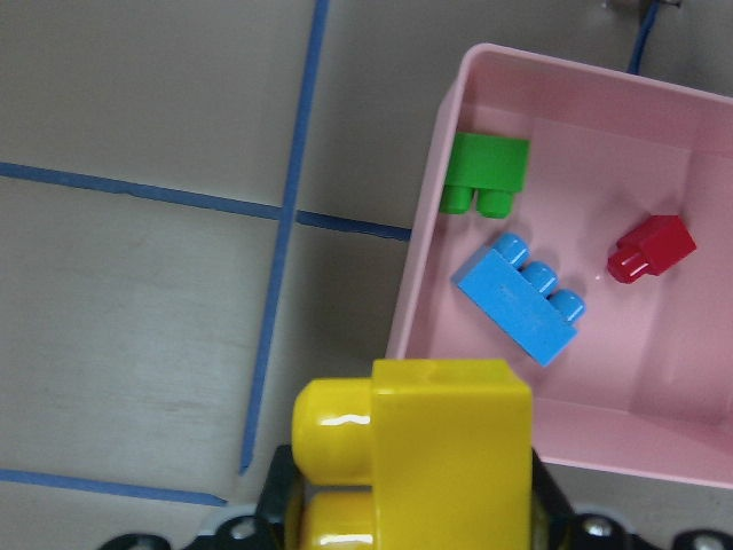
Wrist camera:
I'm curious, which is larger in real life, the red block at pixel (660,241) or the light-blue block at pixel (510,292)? the light-blue block
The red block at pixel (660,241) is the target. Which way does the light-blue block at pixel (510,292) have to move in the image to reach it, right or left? right
